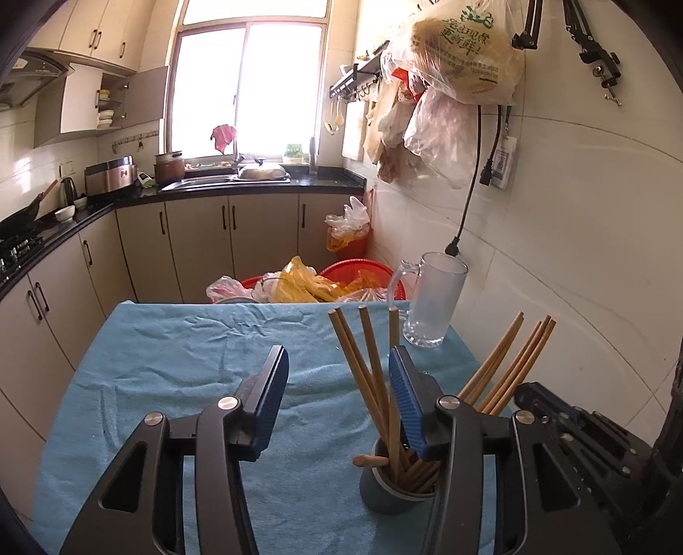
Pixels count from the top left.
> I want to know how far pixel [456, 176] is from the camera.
52.6 cm
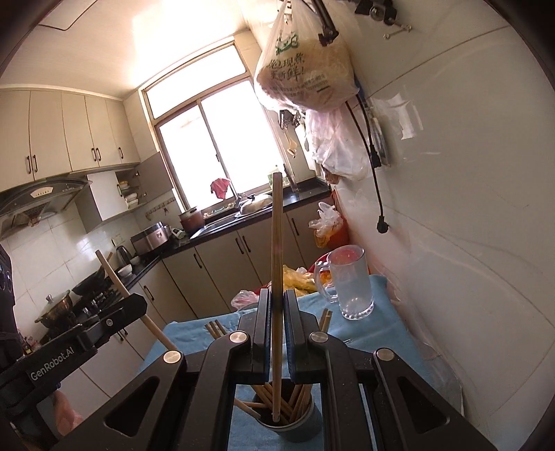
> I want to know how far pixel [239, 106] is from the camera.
174.2 cm
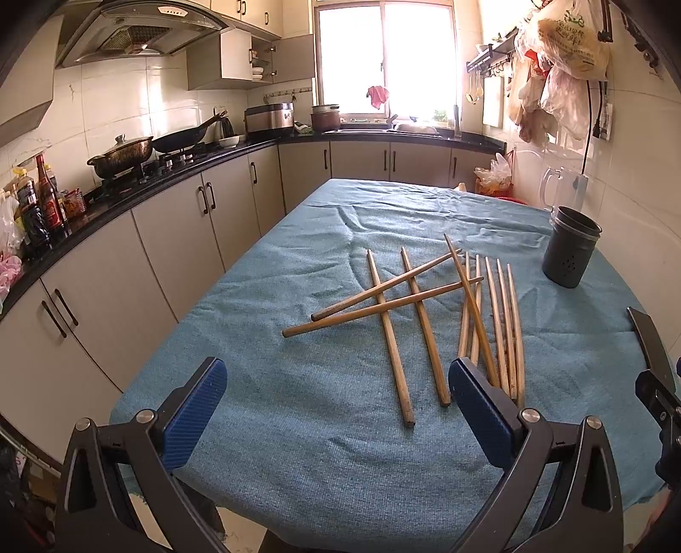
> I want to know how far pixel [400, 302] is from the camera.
25.3 cm
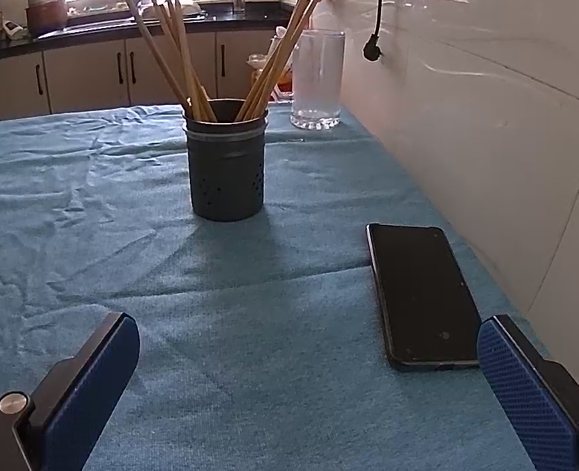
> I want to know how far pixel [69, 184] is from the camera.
44.7 cm
